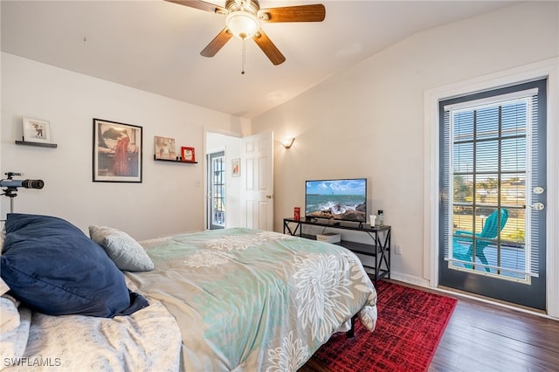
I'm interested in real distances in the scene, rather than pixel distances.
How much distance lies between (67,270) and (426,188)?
310 cm

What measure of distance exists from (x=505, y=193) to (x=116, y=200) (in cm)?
446

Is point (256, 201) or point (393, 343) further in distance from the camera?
point (256, 201)

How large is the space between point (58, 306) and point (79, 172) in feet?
9.15

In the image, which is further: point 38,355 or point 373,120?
point 373,120

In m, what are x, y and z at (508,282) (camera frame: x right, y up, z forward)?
(2.24, -0.94, 2.38)

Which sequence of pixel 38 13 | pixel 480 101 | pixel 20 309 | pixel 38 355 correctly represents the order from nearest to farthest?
pixel 38 355 < pixel 20 309 < pixel 38 13 < pixel 480 101

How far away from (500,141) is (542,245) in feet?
3.41

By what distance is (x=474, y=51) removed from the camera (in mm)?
2514

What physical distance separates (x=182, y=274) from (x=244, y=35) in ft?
6.01

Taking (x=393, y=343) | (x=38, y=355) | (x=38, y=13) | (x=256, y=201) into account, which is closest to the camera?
(x=38, y=355)

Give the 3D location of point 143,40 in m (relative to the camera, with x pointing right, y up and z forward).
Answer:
(-1.42, 1.52, 2.54)

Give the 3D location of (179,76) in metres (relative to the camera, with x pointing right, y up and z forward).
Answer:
(-1.34, 1.47, 3.25)

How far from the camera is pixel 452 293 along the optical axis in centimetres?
260

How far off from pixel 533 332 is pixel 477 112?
6.73 feet

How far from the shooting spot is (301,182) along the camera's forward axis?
159 inches

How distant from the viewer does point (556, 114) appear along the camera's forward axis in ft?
6.91

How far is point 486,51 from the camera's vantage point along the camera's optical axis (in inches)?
96.3

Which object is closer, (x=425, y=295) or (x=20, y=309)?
(x=20, y=309)

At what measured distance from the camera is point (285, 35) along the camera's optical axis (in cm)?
268

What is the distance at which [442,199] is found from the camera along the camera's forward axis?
9.21 ft

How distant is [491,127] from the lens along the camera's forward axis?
2.51 m

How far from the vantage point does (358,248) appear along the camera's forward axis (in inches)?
120
